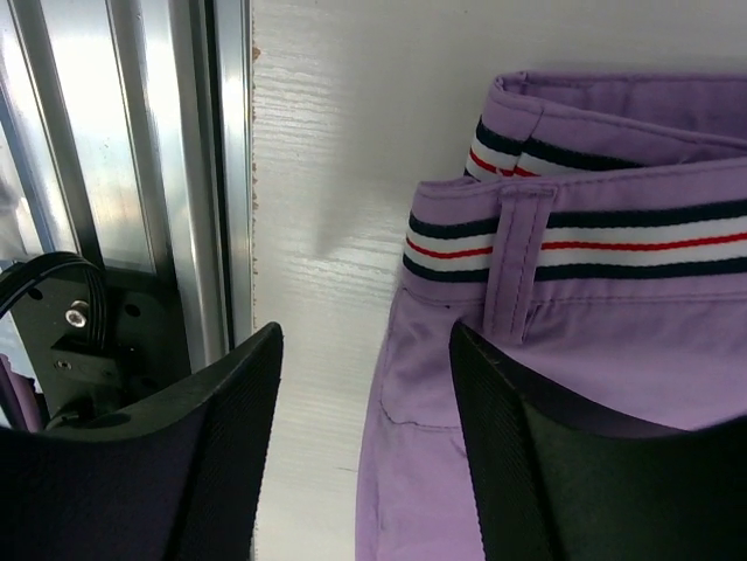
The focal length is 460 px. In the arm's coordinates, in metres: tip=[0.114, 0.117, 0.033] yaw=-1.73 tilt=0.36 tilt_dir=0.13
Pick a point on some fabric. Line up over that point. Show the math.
Fabric: at (598, 269)
Spot straight below the gripper: (372, 294)
Error right in the image ≈ 0.070 m
Error up in the image ≈ 0.026 m
Image right, in the arm's axes = (cos(yaw), sin(yaw)) = (cos(-1.73), sin(-1.73)) = (-0.159, -0.987)
Image up, in the arm's axes = (-sin(yaw), cos(yaw)) = (0.987, -0.159)
Move = error right × image right + error up × image up = 0.070 × (-0.159, -0.987) + 0.026 × (0.987, -0.159) = (0.015, -0.073) m
New position = tip + move = (0.114, 0.117) + (0.015, -0.073) = (0.129, 0.044) m
Length of the move = √(0.015² + (-0.073)²) = 0.075 m
Lined up before moving (within 0.02 m)? 0.075 ≥ 0.02, so no
